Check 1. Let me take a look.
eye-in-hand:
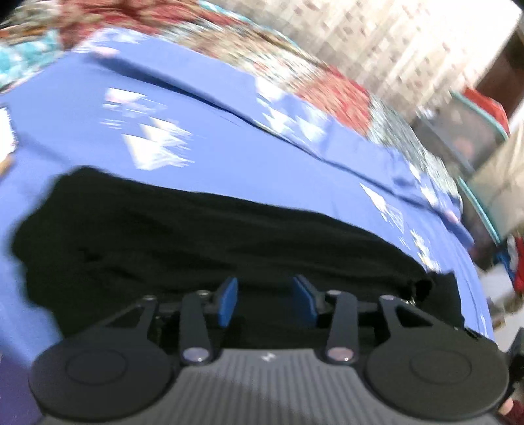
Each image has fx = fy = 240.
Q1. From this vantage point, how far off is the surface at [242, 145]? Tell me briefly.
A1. Roughly 17.2 inches.

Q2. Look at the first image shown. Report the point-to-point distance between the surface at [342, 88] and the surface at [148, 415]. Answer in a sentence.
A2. I get 38.5 inches.

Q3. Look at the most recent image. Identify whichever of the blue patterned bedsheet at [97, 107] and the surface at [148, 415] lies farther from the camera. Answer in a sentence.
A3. The blue patterned bedsheet at [97, 107] is further.

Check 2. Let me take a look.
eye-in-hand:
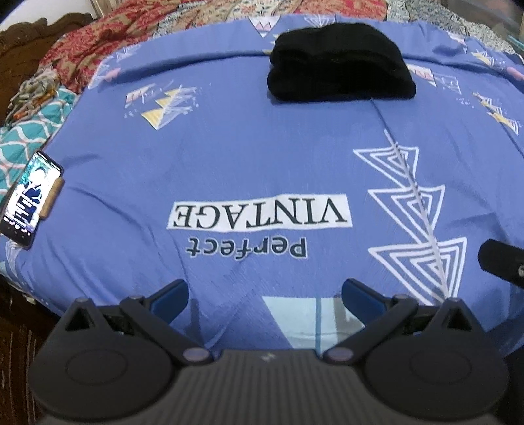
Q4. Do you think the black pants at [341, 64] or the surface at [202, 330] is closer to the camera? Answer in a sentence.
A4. The surface at [202, 330] is nearer.

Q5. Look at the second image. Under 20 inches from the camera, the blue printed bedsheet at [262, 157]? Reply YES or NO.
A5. YES

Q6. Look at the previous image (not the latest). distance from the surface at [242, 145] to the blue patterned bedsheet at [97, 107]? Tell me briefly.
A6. Around 11.2 inches, point to point.

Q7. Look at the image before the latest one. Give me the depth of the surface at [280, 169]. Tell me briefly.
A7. Looks like 17.5 inches.

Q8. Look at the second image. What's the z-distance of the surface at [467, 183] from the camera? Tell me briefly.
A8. Approximately 7.5 inches.

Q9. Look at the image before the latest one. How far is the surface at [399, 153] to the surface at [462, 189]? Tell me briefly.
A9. Estimated: 17.9 inches.

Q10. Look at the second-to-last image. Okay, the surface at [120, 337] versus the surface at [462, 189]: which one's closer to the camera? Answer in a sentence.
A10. The surface at [120, 337] is the nearer one.

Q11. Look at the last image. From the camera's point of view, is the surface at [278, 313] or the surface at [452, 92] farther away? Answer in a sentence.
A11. I'd go with the surface at [452, 92].

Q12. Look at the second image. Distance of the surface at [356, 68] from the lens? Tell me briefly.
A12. About 10.4 inches.

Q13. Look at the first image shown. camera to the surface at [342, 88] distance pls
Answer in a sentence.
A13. The camera is 30.8 inches from the surface at [342, 88].

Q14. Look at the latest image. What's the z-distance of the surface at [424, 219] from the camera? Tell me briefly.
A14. Somewhere near 7.3 inches.

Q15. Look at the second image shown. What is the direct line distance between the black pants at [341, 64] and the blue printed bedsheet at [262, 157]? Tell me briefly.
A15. Looks like 6.9 inches.

